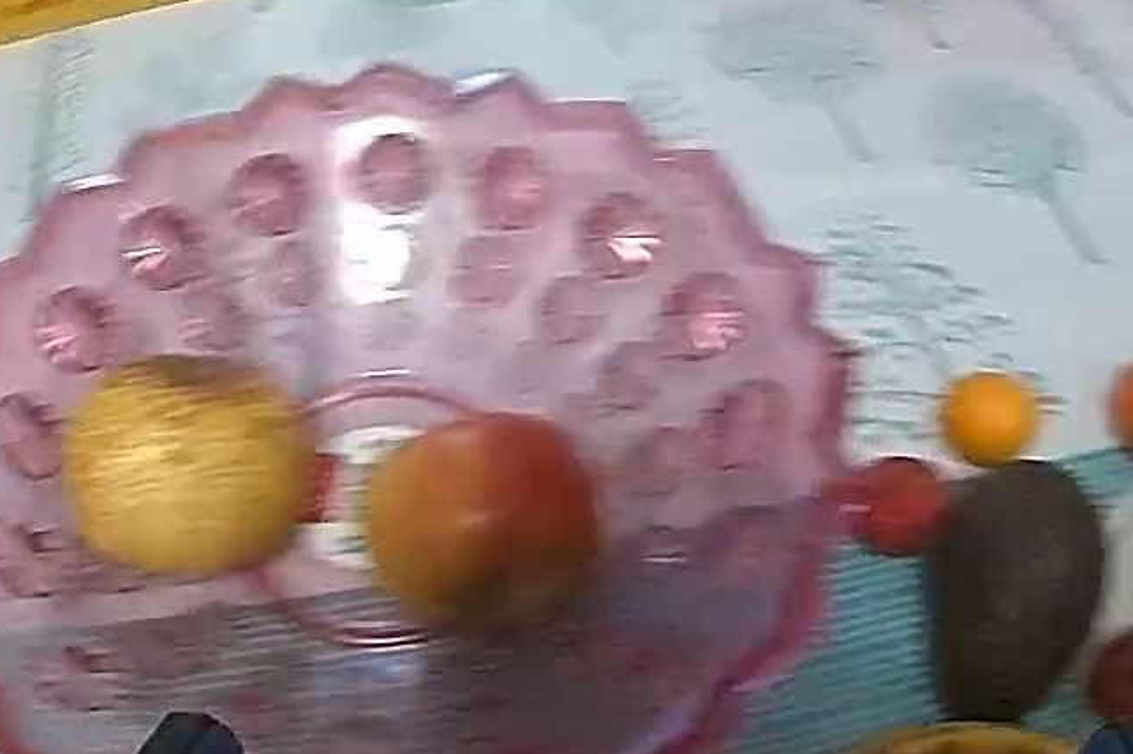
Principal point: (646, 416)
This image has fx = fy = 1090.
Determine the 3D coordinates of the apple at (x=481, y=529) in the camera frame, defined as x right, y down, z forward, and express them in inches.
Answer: [-1.7, 1.0, 10.9]
